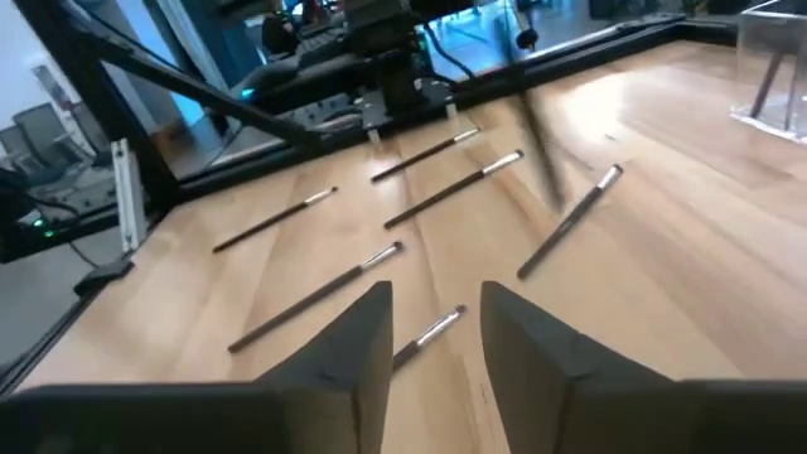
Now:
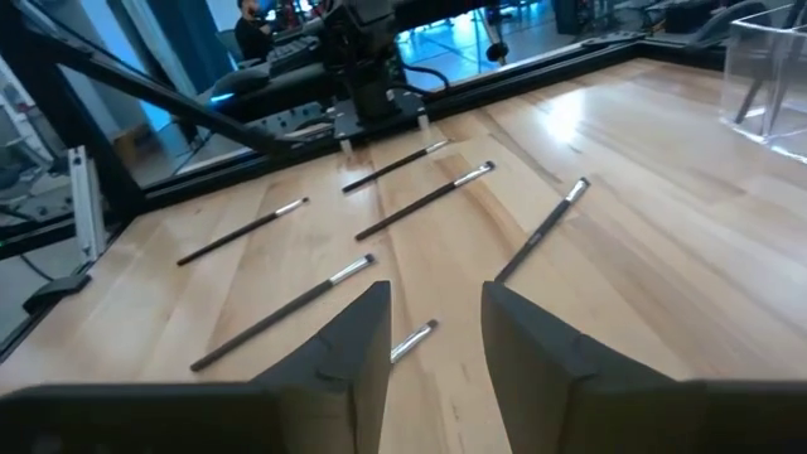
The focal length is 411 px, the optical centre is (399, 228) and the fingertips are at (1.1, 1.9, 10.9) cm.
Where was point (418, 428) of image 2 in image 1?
[447, 409]
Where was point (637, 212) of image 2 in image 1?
[673, 199]
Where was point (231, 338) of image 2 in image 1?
[265, 322]
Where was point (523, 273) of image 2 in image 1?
[553, 260]
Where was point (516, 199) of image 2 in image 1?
[546, 187]
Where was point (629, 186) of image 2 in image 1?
[665, 172]
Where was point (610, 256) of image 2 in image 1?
[644, 243]
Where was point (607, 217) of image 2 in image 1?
[641, 204]
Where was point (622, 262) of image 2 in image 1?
[656, 249]
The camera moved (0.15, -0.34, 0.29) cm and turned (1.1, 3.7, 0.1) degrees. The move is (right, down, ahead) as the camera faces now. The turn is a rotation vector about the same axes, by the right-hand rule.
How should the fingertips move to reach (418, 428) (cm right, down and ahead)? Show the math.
In image 1: (447, 409)
Lens distortion: small
Corrected for the turn = (447, 409) rotated by (-1.1, -3.7, -0.1) degrees = (421, 417)
Shift in y = 417 - 428 = -11 px
Pixels from centre = 417 - 228 = 189 px
Depth = (focal length · move down - pixels from centre · move ahead) / shift = (411 · (-0.34) - 189 · 0.29) / (-11) = (-139.74 - 54.81) / (-11) = -194.55 / (-11) = 17.7 cm
Right of the camera = (x - centre x) · depth / focal length = (418 - 399) · 17.7 / 411 = 0.8 cm
Down from the camera = (y - centre y) · depth / focal length = (428 - 228) · 17.7 / 411 = 8.6 cm
Offset = (right, down, depth) - fingertips = (0.8, 8.6, 17.7) - (1.1, 1.9, 10.9) = (-0.3, 6.7, 6.8) cm
Is that point where the fingertips would close? no
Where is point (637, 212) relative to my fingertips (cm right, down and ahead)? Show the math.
In image 1: (673, 199)
Lens distortion: small
Corrected for the turn = (673, 199) rotated by (-1.1, -3.7, -0.1) degrees = (636, 207)
Shift in y = 207 - 212 = -5 px, too small to triangulate
Depth ≈ 27.2 cm
Right of the camera ≈ 15.9 cm
Down from the camera ≈ -1.1 cm
Offset = (right, down, depth) - fingertips = (15.9, -1.1, 27.2) - (1.1, 1.9, 10.9) = (14.8, -3.0, 16.3) cm
Is that point where the fingertips would close? no
